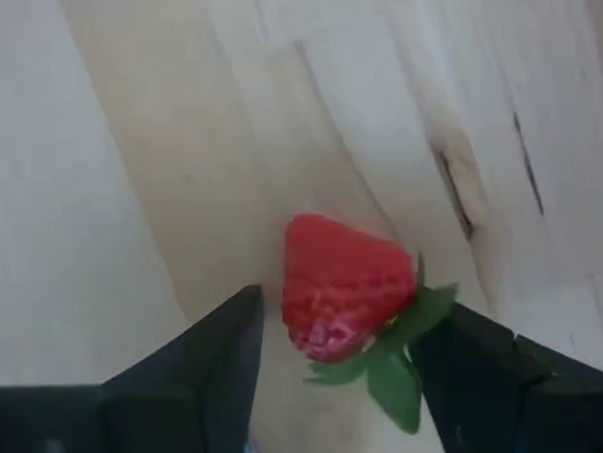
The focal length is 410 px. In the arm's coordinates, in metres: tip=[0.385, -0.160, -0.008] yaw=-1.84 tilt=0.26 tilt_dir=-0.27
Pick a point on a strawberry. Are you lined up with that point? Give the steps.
Strawberry: at (344, 290)
Going straight down, the gripper lands at: (334, 297)
Gap right in the image ≈ 0.000 m
Gap up in the image ≈ 0.006 m
Image right, in the arm's axes = (cos(yaw), sin(yaw)) = (cos(-1.84), sin(-1.84)) = (-0.266, -0.964)
Image up, in the arm's axes = (-sin(yaw), cos(yaw)) = (0.964, -0.266)
Move = gap right · image right + gap up · image up = 0.000 · (-0.266, -0.964) + 0.006 · (0.964, -0.266) = (0.006, -0.002) m
New position = tip + move = (0.385, -0.160) + (0.006, -0.002) = (0.391, -0.162) m
Distance to move = √(0.006² + (-0.002)²) = 0.006 m
Lined up (within 0.02 m)? 0.006 < 0.02, so yes
